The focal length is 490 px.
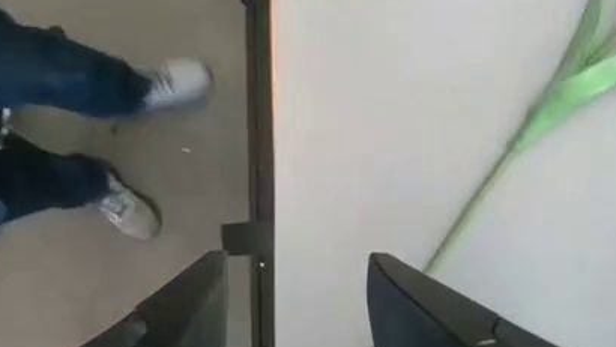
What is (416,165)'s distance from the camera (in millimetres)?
329

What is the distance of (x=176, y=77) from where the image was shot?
1215 mm

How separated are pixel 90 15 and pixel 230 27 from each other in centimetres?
44.6

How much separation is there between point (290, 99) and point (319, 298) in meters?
0.140

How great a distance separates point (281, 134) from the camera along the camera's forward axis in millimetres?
347

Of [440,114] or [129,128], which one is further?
[129,128]

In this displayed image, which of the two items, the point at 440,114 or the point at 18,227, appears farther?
the point at 18,227

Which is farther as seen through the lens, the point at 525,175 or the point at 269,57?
the point at 269,57

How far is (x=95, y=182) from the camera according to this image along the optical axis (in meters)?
1.191

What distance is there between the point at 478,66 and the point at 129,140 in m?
1.168

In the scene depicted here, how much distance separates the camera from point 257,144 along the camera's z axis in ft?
1.154

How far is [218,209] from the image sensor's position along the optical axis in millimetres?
1259

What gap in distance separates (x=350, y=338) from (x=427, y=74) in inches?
7.22

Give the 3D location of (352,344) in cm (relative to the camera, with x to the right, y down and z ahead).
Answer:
(2.9, 11.6, 33.2)

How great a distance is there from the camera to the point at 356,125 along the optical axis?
33.7 centimetres

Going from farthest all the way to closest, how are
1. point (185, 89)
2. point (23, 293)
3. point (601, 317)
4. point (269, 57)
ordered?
point (23, 293) → point (185, 89) → point (269, 57) → point (601, 317)

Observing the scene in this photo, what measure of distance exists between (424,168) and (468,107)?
0.155 feet

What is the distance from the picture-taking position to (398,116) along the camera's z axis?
33.2 cm

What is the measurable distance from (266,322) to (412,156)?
0.153 meters

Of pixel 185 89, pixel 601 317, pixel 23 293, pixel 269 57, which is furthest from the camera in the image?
pixel 23 293

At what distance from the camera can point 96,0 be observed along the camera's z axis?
4.483 ft

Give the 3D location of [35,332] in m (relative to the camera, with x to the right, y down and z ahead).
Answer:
(-0.817, 0.478, 1.363)

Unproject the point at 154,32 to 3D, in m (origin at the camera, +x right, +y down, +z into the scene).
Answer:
(-0.429, -0.392, 1.321)
